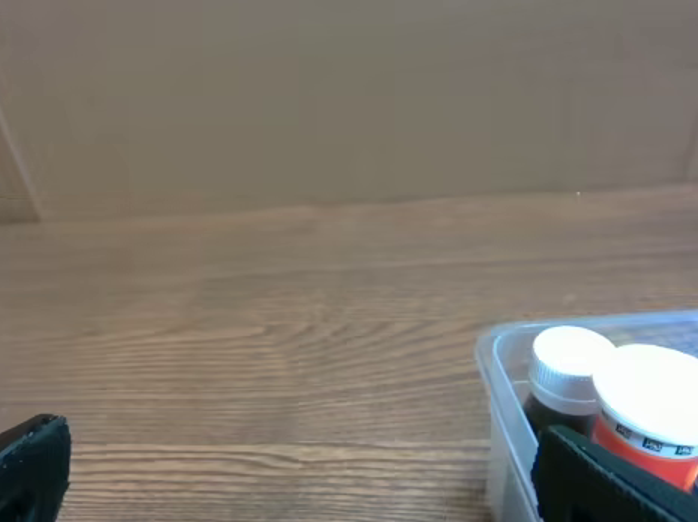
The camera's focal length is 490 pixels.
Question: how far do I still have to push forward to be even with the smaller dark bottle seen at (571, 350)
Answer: 8.0 centimeters

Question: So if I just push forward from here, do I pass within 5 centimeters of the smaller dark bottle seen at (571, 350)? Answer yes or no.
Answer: no

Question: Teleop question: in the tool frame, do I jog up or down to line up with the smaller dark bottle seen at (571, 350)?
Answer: down

